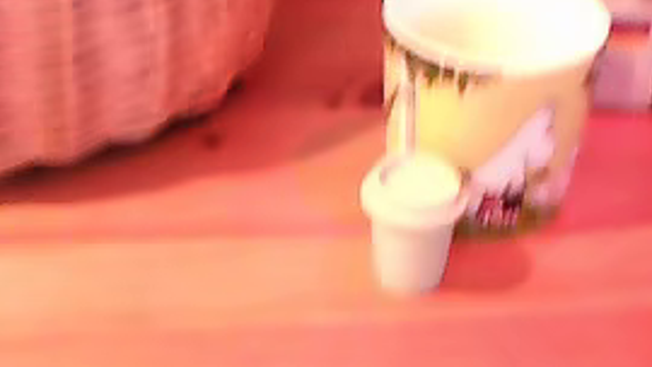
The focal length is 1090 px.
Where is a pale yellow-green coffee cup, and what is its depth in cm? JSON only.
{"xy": [496, 42], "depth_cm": 43.7}
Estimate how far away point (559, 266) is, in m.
0.404
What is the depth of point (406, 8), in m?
0.411
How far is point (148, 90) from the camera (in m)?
0.425
